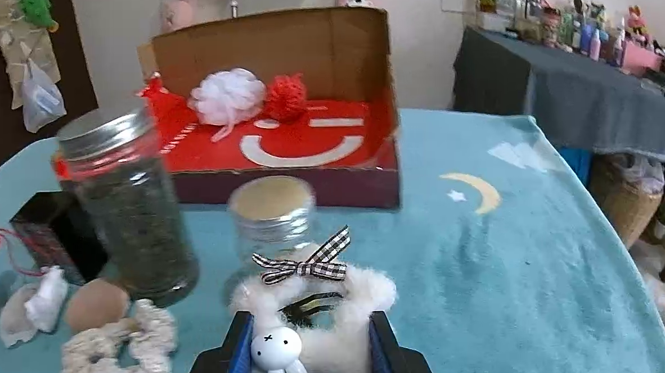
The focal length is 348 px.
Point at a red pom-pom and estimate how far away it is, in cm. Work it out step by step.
Location: (286, 94)
Edges: (265, 98), (307, 98)
Size in the image = 307 − 265 = 42 px
Actual size ≈ 5.1 cm
Depth = focal length × actual size ÷ size in the image = 348 × 5.1 ÷ 42 = 42.3 cm
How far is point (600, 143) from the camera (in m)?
0.637
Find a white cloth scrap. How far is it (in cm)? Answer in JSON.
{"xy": [46, 304], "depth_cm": 19.2}
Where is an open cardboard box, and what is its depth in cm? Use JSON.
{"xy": [287, 150], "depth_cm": 36.3}
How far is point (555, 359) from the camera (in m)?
0.153
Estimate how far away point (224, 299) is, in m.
0.220
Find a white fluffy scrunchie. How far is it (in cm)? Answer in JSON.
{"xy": [339, 307], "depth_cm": 11.7}
